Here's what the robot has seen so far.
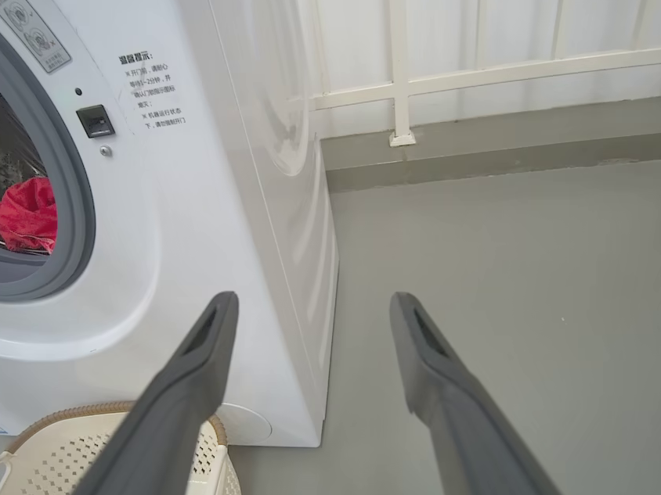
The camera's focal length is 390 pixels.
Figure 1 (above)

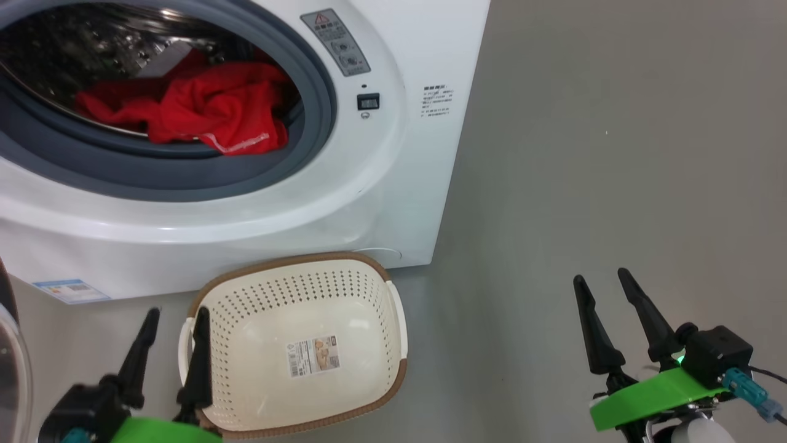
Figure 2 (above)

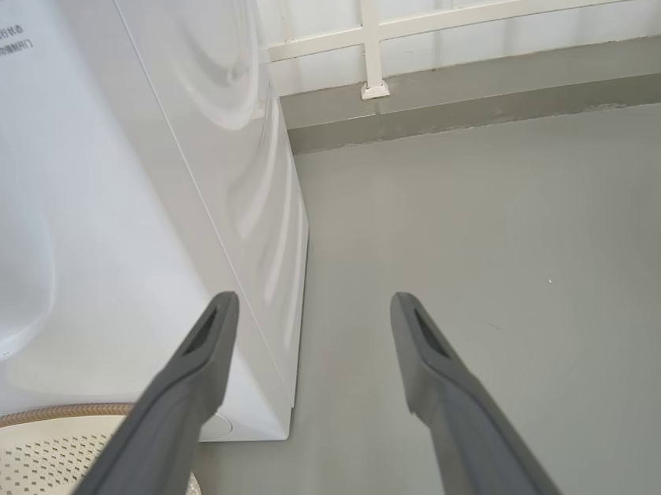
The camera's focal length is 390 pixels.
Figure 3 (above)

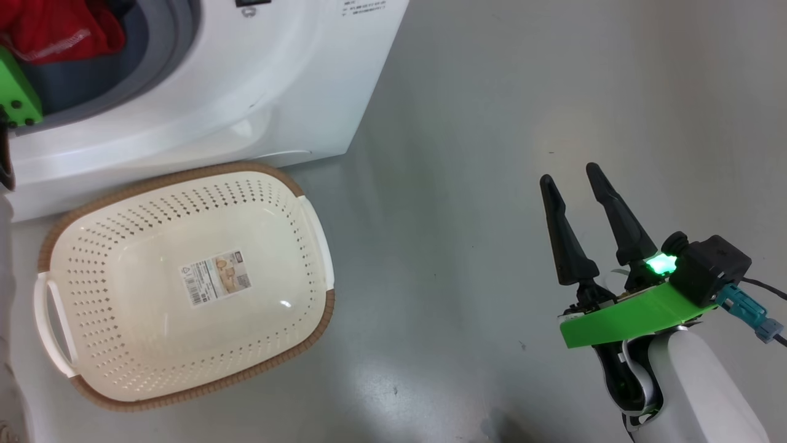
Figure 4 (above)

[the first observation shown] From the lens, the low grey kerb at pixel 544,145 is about one hundred six centimetres away.
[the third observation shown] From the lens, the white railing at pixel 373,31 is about one hundred five centimetres away.
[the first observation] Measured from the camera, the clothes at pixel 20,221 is forty-one centimetres away.
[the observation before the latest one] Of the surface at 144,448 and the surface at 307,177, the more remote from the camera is the surface at 307,177.
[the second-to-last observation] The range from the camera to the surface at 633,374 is forty-eight centimetres.
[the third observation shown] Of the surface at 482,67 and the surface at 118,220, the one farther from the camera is the surface at 482,67.
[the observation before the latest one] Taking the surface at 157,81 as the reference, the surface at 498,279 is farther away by thirty-nine centimetres.
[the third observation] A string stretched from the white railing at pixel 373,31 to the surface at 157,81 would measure ninety-six centimetres.
